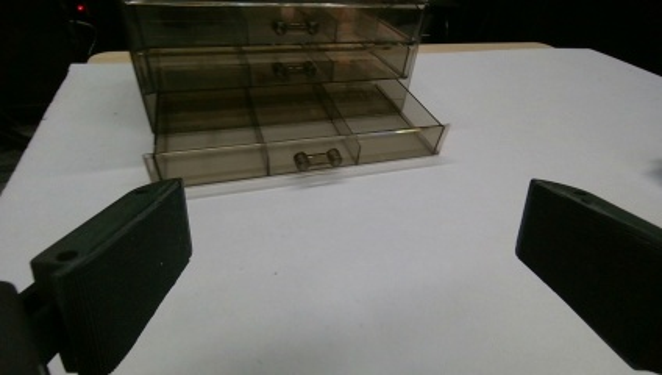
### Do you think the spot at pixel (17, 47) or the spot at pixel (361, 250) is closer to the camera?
spot at pixel (361, 250)

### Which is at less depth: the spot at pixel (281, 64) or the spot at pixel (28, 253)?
spot at pixel (28, 253)

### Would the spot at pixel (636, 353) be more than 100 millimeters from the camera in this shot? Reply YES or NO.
NO

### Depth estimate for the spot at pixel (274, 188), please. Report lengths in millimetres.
243

